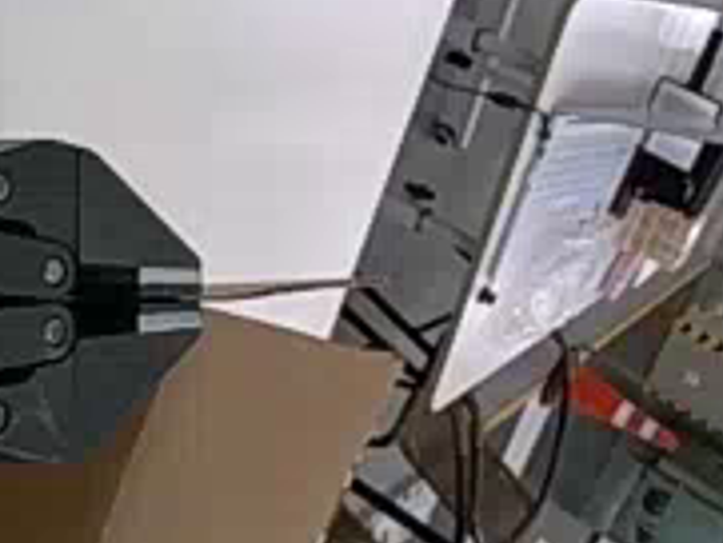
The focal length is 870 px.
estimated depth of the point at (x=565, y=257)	1.3 m
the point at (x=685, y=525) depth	8.1 m
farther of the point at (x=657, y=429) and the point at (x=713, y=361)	The point at (x=713, y=361)
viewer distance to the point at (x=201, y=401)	0.3 m
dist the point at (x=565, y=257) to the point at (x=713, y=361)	7.2 m
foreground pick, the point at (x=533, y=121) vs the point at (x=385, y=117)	The point at (x=385, y=117)
